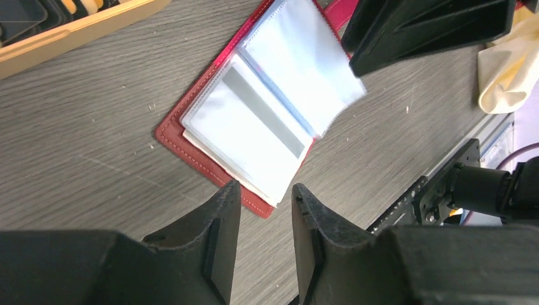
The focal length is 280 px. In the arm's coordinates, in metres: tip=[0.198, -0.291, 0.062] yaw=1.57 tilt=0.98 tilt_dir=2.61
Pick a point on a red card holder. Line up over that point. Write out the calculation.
Red card holder: pixel (169, 131)
Where the gripper would land: (229, 177)
Gap right in the picture ~ -0.037 m
Gap up in the picture ~ 0.030 m
Picture right, in the arm's axes = (cos(yaw), sin(yaw)) = (cos(1.57), sin(1.57)) = (0.001, 1.000)
Picture up, in the arm's axes = (-sin(yaw), cos(yaw)) = (-1.000, 0.001)
Move = gap right * picture right + gap up * picture up = -0.037 * (0.001, 1.000) + 0.030 * (-1.000, 0.001) = (-0.030, -0.037) m
Goal = tip + move = (0.198, -0.291) + (-0.030, -0.037) = (0.168, -0.328) m
Length of the move = sqrt((-0.030)**2 + (-0.037)**2) = 0.048 m
Lined up before the move (within 0.02 m)? 0.048 >= 0.02, so no
